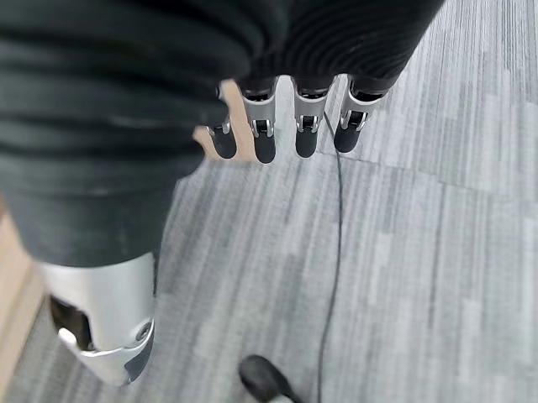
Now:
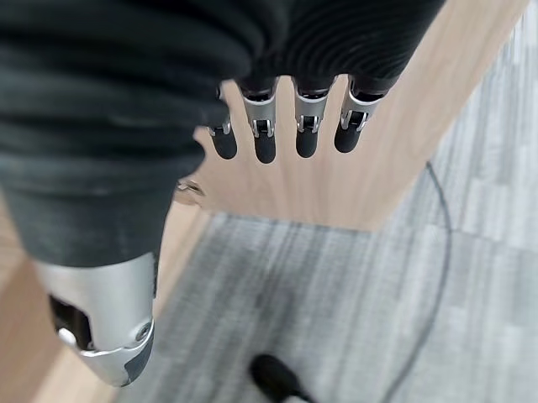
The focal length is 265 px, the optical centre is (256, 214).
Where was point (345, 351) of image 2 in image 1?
[238, 272]
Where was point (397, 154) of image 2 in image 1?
hidden
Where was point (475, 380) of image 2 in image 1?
[349, 283]
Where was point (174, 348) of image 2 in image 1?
hidden
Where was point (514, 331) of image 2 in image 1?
[385, 237]
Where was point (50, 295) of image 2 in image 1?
on the gripper
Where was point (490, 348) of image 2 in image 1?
[363, 254]
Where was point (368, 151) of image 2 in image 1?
hidden
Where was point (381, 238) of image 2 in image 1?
[272, 169]
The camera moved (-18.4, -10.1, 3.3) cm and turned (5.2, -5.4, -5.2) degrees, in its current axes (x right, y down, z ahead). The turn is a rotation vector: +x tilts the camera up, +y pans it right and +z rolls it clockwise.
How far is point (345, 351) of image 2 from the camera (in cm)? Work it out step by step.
In image 1: (238, 272)
Lens distortion: small
Without the rotation = (238, 272) rotated by (-5.2, 5.4, 5.2) degrees = (256, 297)
Shift in x = 256 − 345 = -89 px
Pixels from centre = 256 − 256 = 0 px
Depth = (focal length × move right − pixels from centre × move ahead) ÷ shift = (265 × (-18.4) − 0 × 3.3) ÷ (-89) = (-4876 − 0) ÷ (-89) = -4876 ÷ (-89) = 54.8 cm
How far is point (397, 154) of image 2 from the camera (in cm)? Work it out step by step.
In image 1: hidden, so can't triangulate
Depth by eye ≈ 32.9 cm
